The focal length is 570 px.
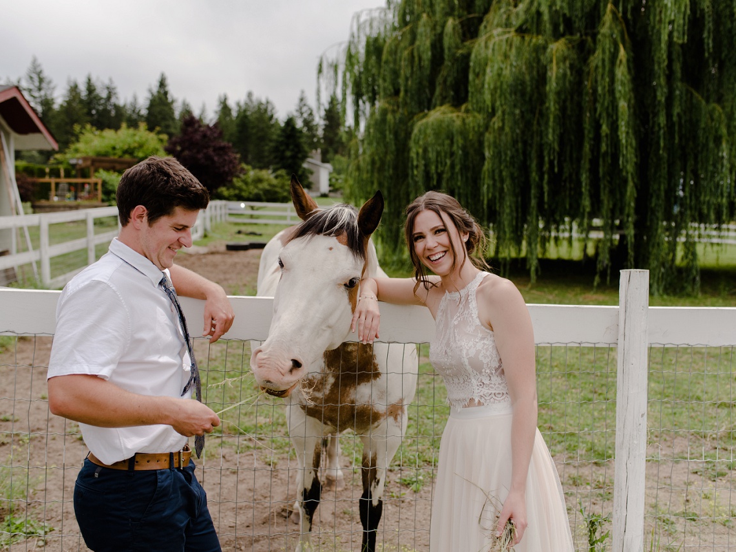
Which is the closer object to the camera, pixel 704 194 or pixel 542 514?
pixel 542 514

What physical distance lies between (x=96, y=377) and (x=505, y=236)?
8.63 metres

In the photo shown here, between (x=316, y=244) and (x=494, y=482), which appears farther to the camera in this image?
(x=316, y=244)

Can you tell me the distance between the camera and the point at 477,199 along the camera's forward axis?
31.5 feet

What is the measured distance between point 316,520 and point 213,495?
0.69m

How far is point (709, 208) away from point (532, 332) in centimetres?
859

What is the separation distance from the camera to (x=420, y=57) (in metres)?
10.3

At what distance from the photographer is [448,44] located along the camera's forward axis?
993 cm

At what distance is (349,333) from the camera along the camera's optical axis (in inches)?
86.0

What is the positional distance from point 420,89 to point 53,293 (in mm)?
9414

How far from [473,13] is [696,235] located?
5.67 m

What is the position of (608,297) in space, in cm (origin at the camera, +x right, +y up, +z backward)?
(400, -36, -935)

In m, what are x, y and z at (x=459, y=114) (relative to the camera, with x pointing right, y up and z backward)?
(1.51, 2.66, -9.29)

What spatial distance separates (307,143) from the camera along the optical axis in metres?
72.3

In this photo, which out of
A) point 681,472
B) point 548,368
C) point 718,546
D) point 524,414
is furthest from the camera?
point 548,368

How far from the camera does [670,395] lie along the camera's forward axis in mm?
4976

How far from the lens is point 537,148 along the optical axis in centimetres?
877

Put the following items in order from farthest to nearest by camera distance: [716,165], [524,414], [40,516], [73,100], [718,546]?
[73,100], [716,165], [40,516], [718,546], [524,414]

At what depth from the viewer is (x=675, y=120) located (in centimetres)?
821

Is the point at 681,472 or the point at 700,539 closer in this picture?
the point at 700,539

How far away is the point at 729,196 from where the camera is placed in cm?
880

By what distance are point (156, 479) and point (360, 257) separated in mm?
1032

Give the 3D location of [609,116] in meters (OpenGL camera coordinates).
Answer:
(3.57, 2.36, -8.32)
